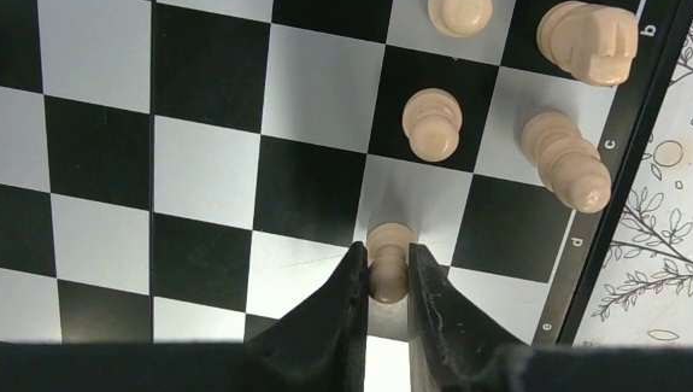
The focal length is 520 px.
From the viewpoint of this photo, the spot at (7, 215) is 177 millimeters away.
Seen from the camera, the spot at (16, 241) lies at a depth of 181 millimeters.
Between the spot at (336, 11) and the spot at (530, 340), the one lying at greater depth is the spot at (530, 340).
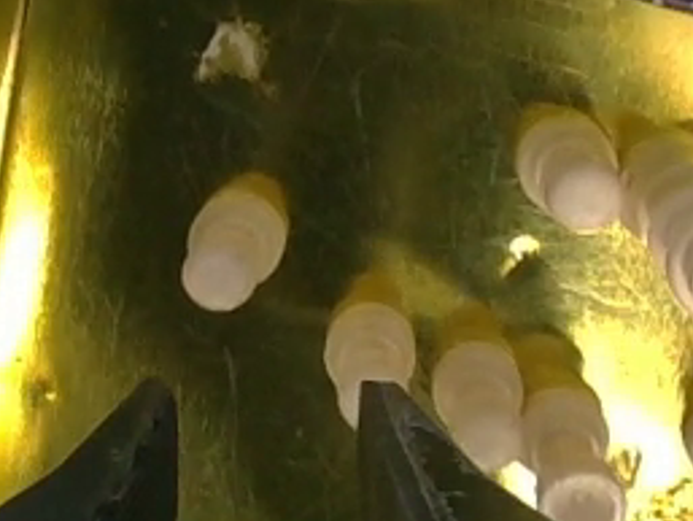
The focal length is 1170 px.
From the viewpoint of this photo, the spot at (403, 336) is 204 millimeters away.
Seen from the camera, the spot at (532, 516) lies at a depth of 99 millimeters.
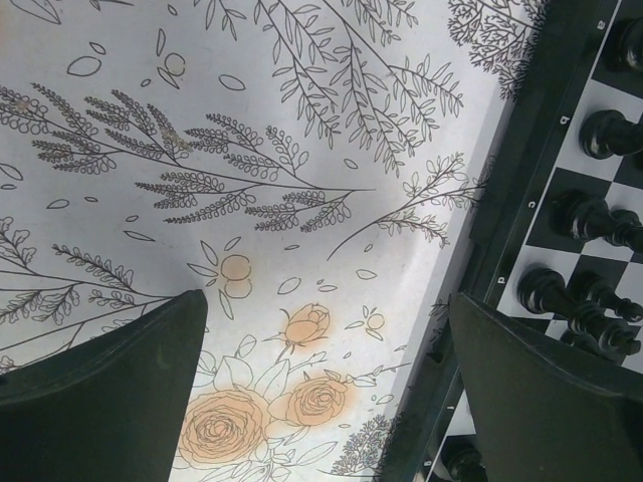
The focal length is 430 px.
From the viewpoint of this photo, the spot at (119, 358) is 89 millimeters away.
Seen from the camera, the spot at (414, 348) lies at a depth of 193 millimeters.
